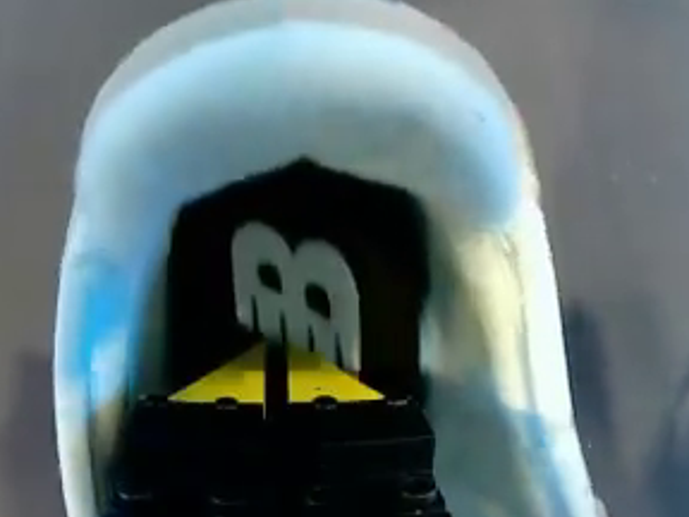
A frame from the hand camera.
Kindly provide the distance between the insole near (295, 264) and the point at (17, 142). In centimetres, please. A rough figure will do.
11
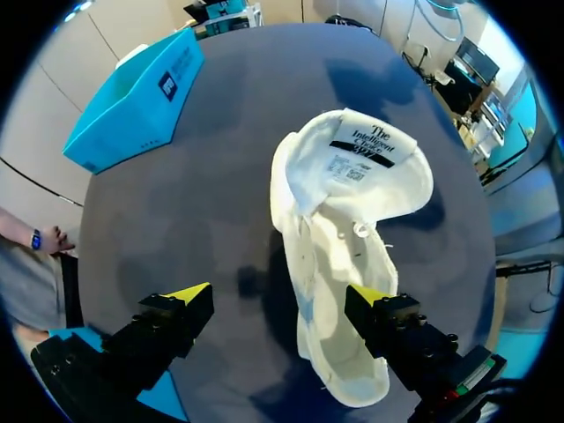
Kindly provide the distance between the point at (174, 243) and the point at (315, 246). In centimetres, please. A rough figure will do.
20
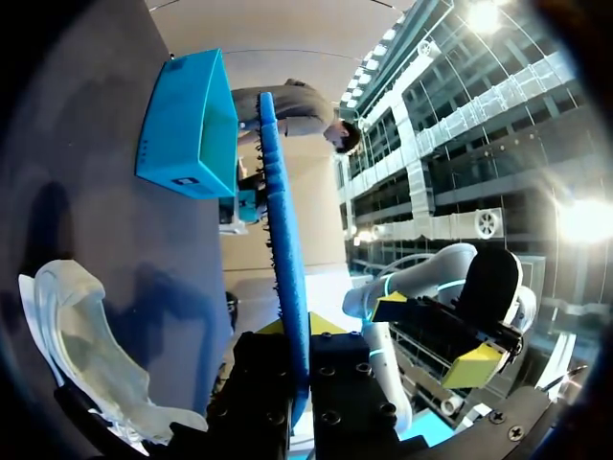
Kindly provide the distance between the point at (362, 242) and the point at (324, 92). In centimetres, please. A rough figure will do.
608
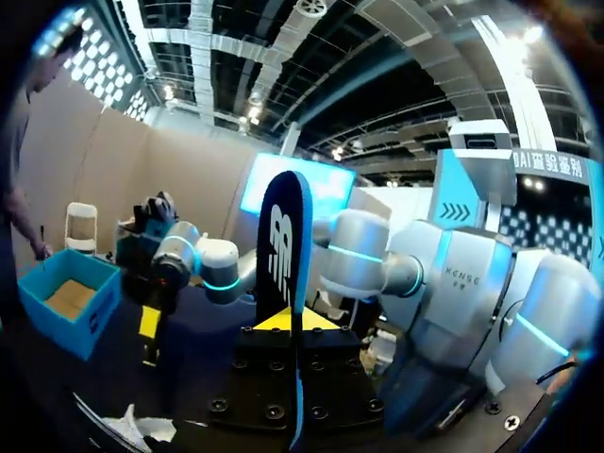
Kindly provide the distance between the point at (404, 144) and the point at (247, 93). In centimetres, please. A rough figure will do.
512
